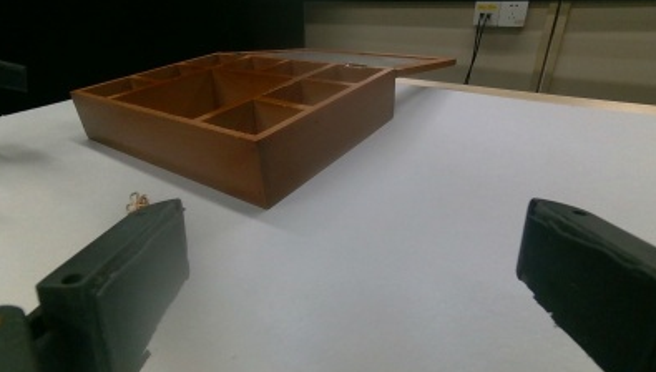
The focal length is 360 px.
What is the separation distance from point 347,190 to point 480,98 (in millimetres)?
240

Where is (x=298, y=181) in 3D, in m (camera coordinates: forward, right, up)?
(0.260, -0.022, 0.003)

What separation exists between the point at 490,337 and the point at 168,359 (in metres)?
0.14

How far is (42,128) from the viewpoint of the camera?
1.321 feet

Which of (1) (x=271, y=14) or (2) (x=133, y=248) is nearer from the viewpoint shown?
(2) (x=133, y=248)

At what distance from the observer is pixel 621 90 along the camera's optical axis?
4.502ft

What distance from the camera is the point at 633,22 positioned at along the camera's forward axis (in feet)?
4.19

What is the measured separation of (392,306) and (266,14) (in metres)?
1.51

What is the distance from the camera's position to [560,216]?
76 millimetres

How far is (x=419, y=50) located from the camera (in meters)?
1.71

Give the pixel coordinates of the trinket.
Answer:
[138,203]

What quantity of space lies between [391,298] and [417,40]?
173.2 centimetres

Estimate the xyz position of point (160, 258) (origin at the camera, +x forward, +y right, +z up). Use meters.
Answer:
(0.072, -0.034, -0.015)

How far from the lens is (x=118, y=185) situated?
11.05 inches

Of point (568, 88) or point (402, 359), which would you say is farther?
point (568, 88)

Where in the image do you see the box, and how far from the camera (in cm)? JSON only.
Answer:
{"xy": [243, 115], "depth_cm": 28.7}

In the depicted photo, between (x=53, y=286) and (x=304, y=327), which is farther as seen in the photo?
(x=304, y=327)

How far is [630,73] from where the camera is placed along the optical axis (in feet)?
4.39

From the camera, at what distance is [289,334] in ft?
0.51
